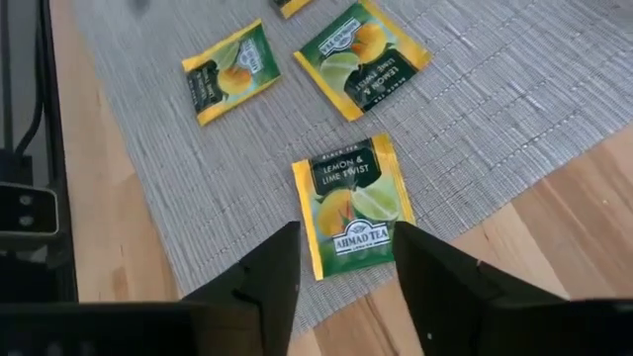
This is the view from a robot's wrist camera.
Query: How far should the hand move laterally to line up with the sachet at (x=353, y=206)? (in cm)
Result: Roughly 0.8 centimetres right.
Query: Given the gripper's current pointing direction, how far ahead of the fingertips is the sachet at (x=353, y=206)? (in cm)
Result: Estimated 7.8 centimetres.
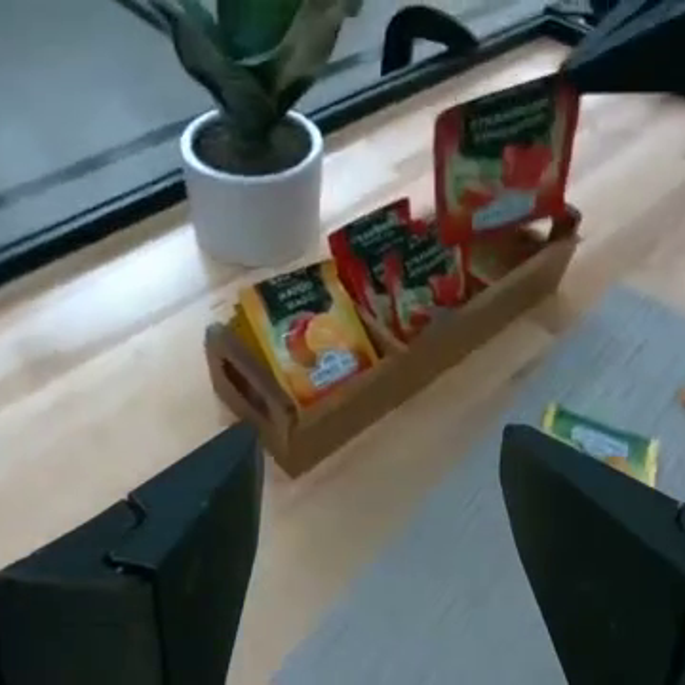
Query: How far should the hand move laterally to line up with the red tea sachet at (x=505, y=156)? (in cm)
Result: Roughly 5.7 centimetres right.
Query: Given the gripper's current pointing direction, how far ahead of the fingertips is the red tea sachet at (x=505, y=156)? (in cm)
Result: Estimated 16.7 centimetres.
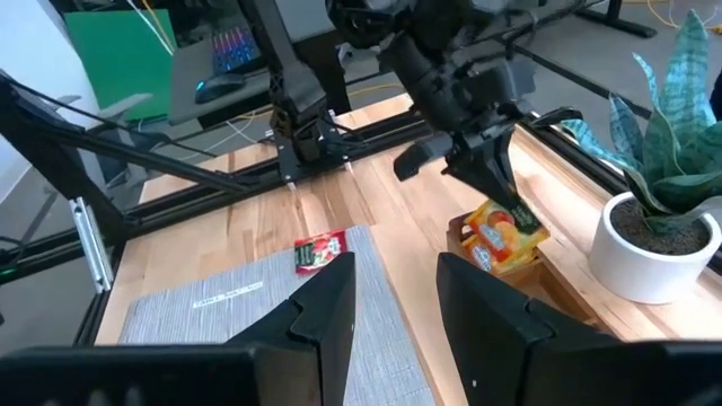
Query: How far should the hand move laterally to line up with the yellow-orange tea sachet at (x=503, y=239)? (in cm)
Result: Roughly 13.6 centimetres right.
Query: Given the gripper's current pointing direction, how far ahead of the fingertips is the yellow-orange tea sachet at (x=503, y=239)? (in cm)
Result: Estimated 25.5 centimetres.
